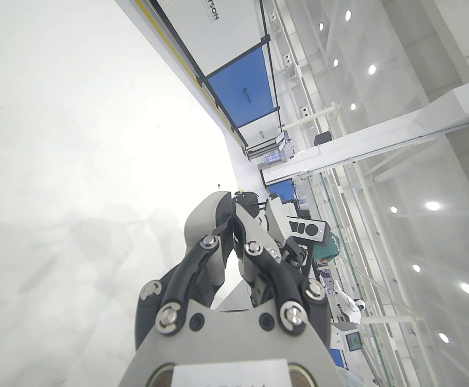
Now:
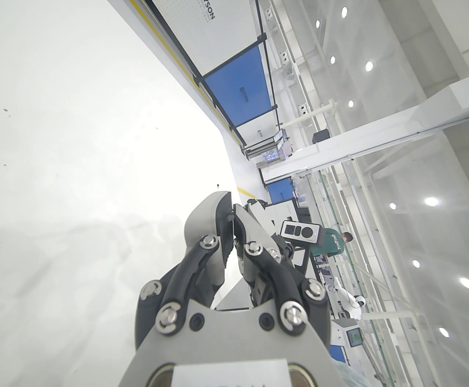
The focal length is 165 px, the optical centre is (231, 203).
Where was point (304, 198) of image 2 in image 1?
[305, 200]
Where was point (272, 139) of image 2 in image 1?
[274, 140]
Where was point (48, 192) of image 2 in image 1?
[48, 187]
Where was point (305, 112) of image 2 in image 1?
[307, 114]
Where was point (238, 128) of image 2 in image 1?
[240, 129]
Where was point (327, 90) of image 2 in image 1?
[329, 92]
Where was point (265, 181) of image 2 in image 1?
[266, 182]
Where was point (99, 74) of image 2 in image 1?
[103, 71]
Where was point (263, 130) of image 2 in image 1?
[265, 131]
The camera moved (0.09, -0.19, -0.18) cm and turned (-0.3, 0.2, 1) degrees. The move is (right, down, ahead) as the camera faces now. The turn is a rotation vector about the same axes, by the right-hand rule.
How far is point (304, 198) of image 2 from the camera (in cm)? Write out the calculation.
In image 1: (305, 200)
Lens distortion: small
Corrected for the turn = (305, 200) rotated by (0.3, -0.2, -1) degrees = (304, 198)
Shift in x = 304 - 304 = 0 px, too small to triangulate
Estimated depth ≈ 427.3 cm
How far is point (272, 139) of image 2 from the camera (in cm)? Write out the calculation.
In image 1: (274, 140)
Lens distortion: small
Corrected for the turn = (274, 140) rotated by (0.3, -0.2, -1) degrees = (272, 138)
Shift in y = 138 - 139 = -1 px, too small to triangulate
Estimated depth ≈ 368.5 cm
